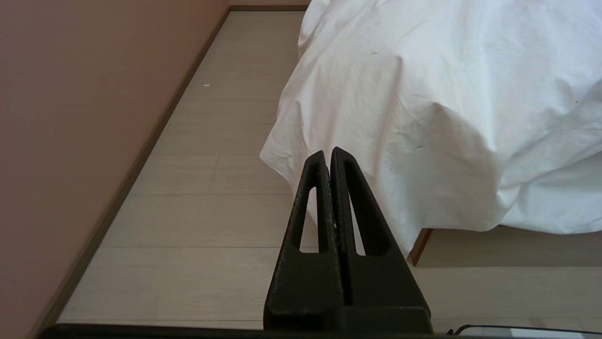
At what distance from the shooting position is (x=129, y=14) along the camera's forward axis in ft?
3.278

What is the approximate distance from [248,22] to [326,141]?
1955 millimetres

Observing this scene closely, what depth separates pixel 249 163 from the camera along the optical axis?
1085mm

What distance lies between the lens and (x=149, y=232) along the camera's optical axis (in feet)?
2.855

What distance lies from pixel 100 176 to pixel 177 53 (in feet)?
2.476

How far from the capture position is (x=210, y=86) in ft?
4.777

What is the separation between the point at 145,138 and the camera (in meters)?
1.098

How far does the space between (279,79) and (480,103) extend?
1.274 m

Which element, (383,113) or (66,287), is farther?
(66,287)

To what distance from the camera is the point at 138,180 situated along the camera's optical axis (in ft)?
3.330

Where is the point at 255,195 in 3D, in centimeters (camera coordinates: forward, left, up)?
(97.7, 15.7, -7.0)

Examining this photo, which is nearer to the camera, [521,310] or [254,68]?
[521,310]

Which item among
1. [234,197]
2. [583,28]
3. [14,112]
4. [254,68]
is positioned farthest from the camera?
[254,68]

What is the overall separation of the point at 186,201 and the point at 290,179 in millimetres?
533

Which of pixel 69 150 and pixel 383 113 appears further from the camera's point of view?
pixel 69 150

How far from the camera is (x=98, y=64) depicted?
0.850m

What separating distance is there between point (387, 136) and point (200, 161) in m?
0.844

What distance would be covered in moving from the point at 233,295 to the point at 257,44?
150.8 cm

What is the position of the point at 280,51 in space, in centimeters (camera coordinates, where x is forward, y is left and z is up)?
(175.3, 14.0, 69.9)

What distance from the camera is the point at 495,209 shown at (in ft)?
1.248

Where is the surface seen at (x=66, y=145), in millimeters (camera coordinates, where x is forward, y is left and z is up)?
(736, 583, 67)

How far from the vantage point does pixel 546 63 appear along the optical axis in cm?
33.7

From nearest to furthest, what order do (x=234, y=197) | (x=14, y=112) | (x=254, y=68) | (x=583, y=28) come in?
(x=583, y=28) < (x=14, y=112) < (x=234, y=197) < (x=254, y=68)
